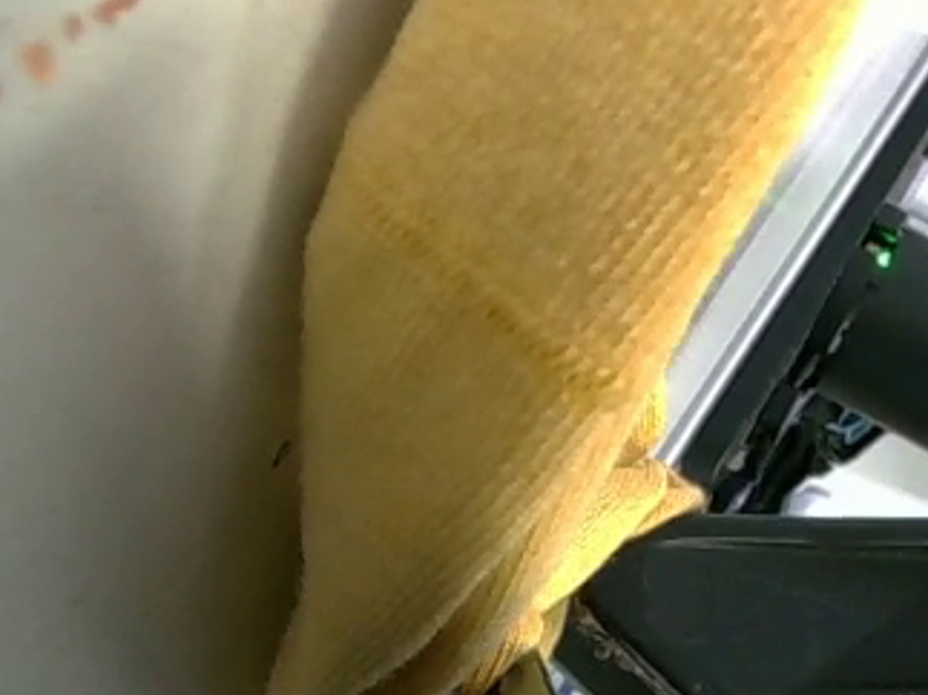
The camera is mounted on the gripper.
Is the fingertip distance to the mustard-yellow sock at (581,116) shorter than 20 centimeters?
Yep.

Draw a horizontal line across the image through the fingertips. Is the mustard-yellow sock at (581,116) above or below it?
Above.

